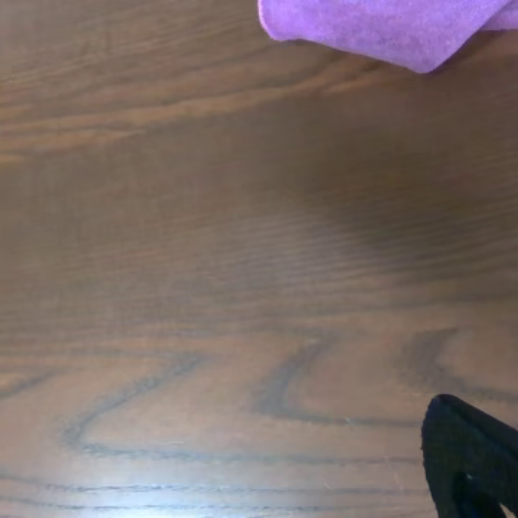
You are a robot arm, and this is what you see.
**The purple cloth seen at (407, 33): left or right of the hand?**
right

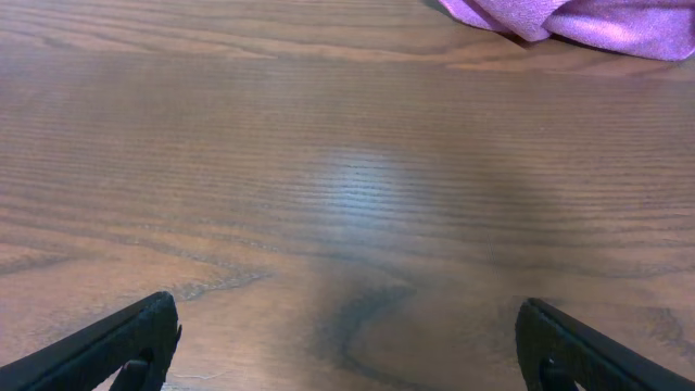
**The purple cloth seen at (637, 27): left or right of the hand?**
right

